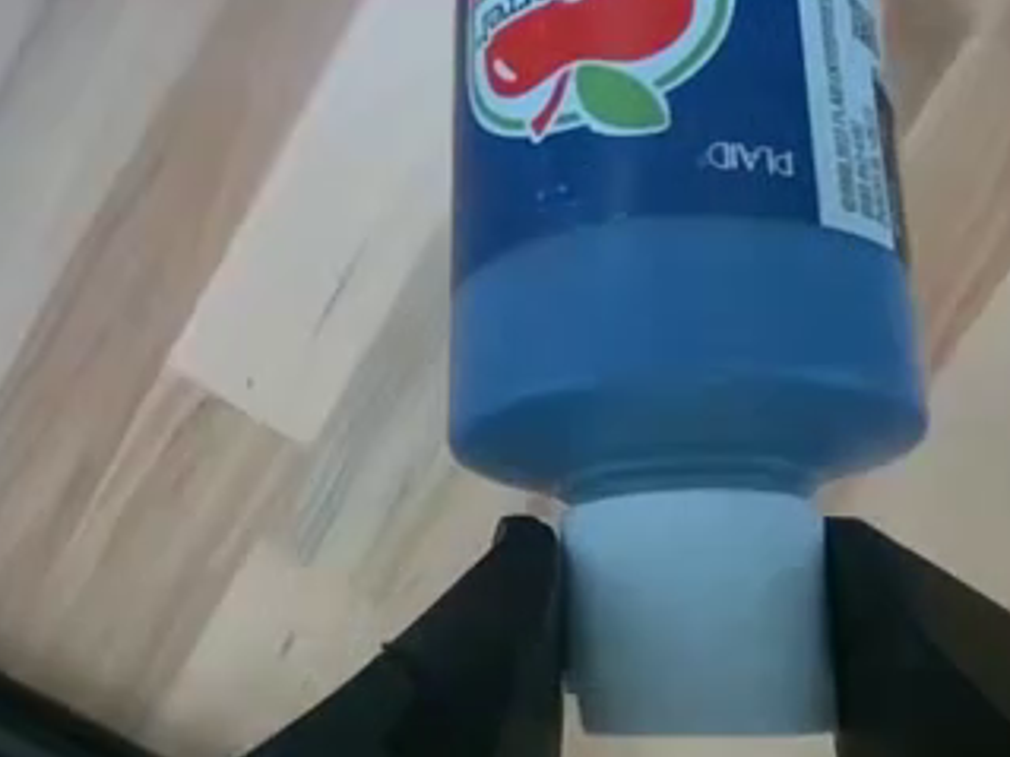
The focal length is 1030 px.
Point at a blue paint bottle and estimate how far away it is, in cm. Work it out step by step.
Location: (666, 156)
Opposite edges: (454, 272), (907, 272)
Size in pixels = 907 - 454 = 453 px
Physical size ~ 4.1 cm
Depth = focal length * physical size / size in pixels = 1030 * 4.1 / 453 = 9.3 cm
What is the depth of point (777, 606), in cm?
9.0
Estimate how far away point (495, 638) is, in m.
0.076
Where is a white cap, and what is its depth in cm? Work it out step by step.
Location: (691, 612)
Opposite edges: (690, 493), (704, 736)
Size in pixels = sqrt((704 - 690)**2 + (736 - 493)**2) = 243 px
Physical size ~ 2.1 cm
Depth = focal length * physical size / size in pixels = 1030 * 2.1 / 243 = 8.9 cm
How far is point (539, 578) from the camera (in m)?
0.088
